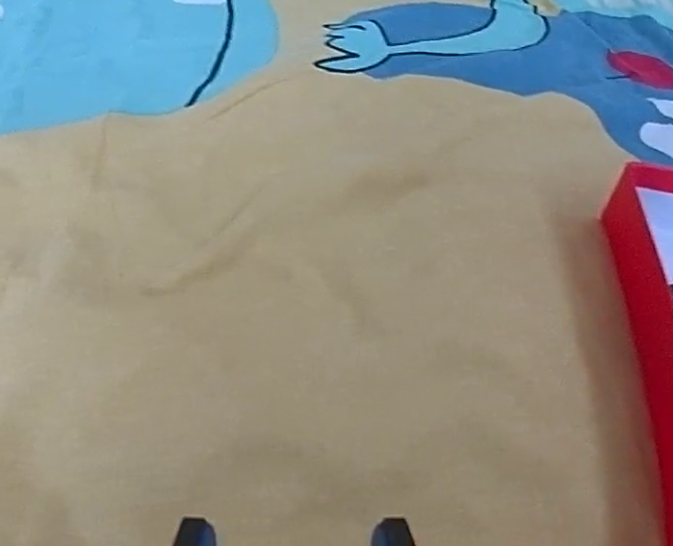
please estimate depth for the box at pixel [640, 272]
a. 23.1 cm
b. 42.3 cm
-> a. 23.1 cm
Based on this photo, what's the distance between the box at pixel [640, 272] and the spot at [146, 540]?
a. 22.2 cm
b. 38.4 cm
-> a. 22.2 cm
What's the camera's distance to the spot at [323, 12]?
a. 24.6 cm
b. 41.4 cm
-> b. 41.4 cm
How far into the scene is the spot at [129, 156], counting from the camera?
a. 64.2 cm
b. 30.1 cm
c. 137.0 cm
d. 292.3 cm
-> b. 30.1 cm
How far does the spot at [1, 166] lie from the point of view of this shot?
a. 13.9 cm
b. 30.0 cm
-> b. 30.0 cm
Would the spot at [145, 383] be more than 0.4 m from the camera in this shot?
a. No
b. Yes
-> a. No
